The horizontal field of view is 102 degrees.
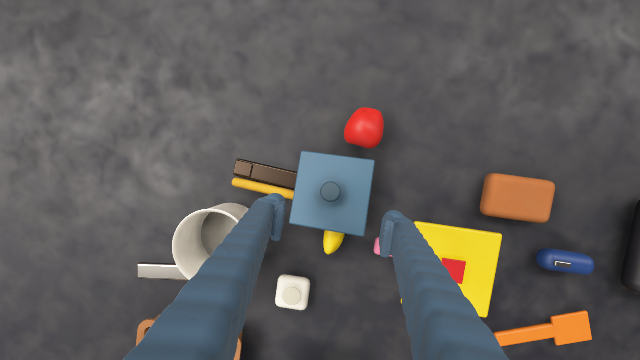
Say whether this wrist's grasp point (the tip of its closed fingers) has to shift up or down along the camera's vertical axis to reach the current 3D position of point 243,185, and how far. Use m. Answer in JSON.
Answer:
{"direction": "up", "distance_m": 0.041}

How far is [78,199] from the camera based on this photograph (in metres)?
0.416

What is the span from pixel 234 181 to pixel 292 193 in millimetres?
88

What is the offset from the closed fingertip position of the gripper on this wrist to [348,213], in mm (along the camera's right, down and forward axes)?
(26, -3, 63)

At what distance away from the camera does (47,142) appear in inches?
16.24

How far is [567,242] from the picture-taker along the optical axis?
0.387 m

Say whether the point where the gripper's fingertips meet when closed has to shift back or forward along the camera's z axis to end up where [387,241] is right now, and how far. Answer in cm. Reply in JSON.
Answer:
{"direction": "back", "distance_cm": 3.7}

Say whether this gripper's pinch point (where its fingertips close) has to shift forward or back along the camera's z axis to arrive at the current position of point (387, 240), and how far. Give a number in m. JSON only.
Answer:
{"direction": "back", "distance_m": 0.037}

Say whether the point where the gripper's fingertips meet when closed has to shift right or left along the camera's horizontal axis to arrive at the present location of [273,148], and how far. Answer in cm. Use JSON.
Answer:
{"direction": "left", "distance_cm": 8.4}

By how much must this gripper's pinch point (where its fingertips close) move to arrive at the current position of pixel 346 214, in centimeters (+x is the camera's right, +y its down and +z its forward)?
(2.3, -0.1, 6.4)

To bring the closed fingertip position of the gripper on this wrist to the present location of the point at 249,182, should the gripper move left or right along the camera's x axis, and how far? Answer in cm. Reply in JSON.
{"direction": "left", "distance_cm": 11.9}

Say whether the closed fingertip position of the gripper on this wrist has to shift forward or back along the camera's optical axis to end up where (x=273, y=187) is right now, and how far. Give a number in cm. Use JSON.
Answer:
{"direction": "forward", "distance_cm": 9.1}

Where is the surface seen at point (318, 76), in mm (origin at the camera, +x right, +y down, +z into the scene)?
(-2, -154, 389)

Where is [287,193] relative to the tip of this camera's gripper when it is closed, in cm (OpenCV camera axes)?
(-6.2, -2.9, 8.9)

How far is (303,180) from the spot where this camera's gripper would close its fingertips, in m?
0.099

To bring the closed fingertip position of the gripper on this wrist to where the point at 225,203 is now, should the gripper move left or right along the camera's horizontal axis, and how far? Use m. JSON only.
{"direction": "left", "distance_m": 0.157}

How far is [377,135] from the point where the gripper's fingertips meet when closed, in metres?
0.135

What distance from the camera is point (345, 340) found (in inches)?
16.16
